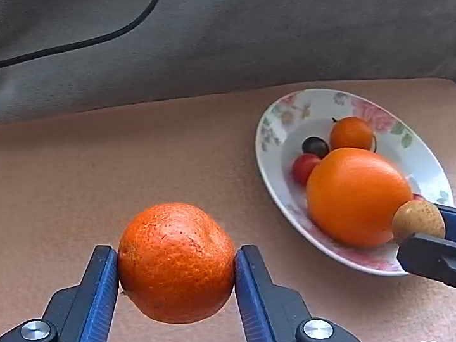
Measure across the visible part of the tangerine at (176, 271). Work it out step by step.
Real span ≈ 3.9 cm
Opposite edges: (176, 202), (176, 323)
Apparent span = 323 - 202 = 121 px
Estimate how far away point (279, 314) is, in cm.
8.5
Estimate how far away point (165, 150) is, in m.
0.29
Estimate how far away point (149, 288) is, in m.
0.11
